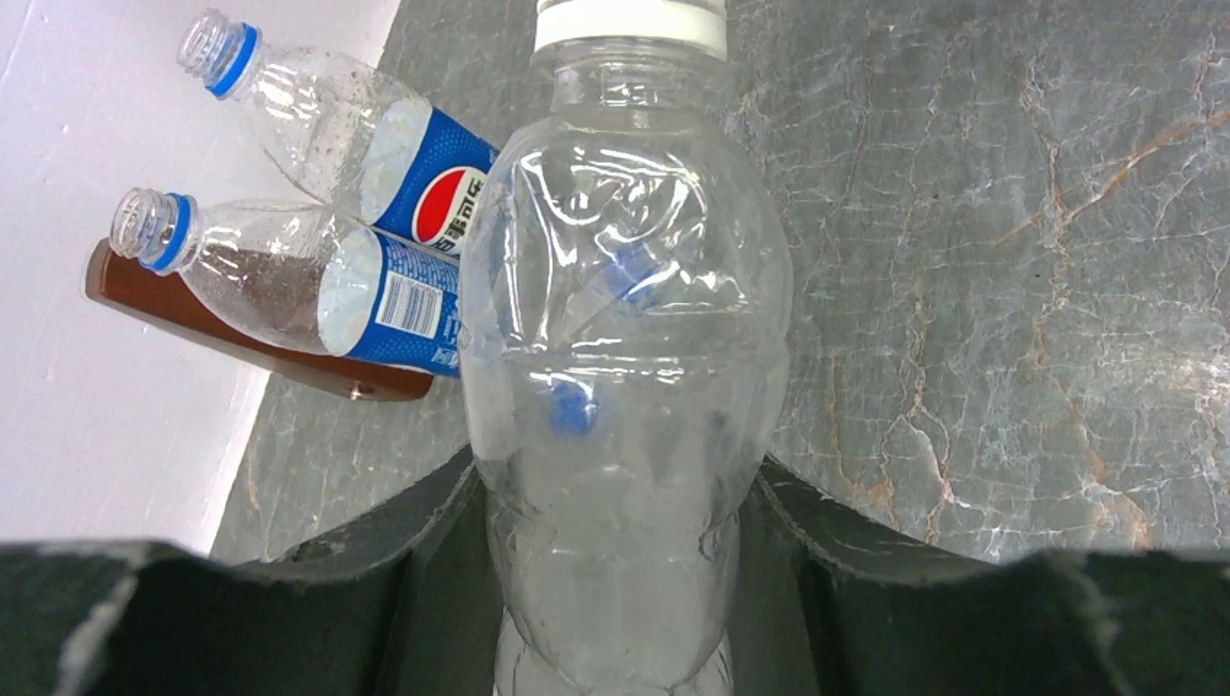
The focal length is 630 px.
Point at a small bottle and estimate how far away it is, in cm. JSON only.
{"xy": [314, 283], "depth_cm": 26.7}
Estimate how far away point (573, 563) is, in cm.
9.2
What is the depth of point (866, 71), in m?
0.327
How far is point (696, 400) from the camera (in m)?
0.086
